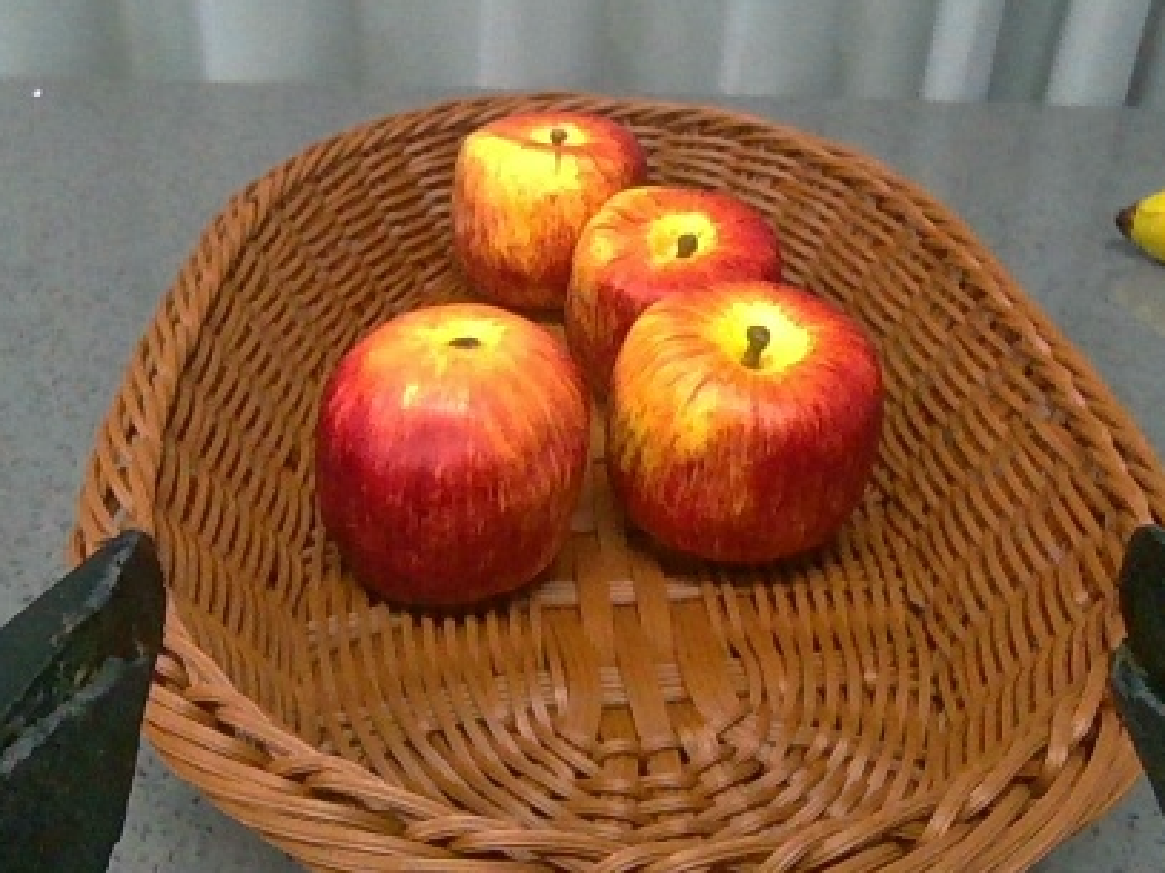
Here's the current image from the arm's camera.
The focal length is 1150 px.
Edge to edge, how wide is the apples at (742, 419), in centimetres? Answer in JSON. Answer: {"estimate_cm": 6.7}
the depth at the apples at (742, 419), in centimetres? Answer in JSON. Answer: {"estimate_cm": 26.7}
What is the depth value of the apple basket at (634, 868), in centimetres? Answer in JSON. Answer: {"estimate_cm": 16.5}
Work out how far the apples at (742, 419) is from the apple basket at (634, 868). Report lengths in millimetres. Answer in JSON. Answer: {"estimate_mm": 122}
